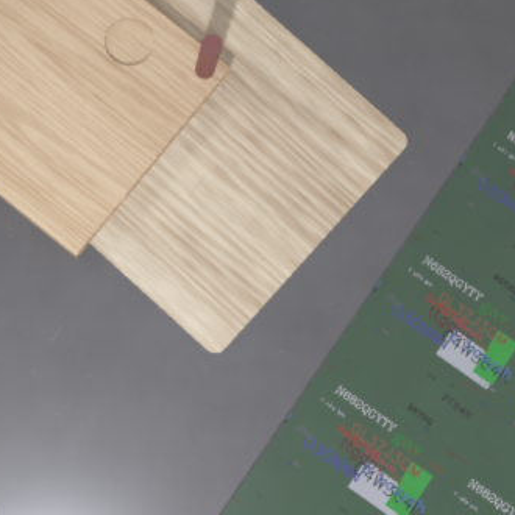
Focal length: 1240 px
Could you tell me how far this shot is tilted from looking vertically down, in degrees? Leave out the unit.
10
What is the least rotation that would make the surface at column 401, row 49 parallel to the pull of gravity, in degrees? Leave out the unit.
90
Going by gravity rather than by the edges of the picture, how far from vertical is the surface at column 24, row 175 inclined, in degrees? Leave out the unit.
90
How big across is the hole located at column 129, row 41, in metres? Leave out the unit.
0.03
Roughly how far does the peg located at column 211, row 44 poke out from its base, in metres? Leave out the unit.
0.06
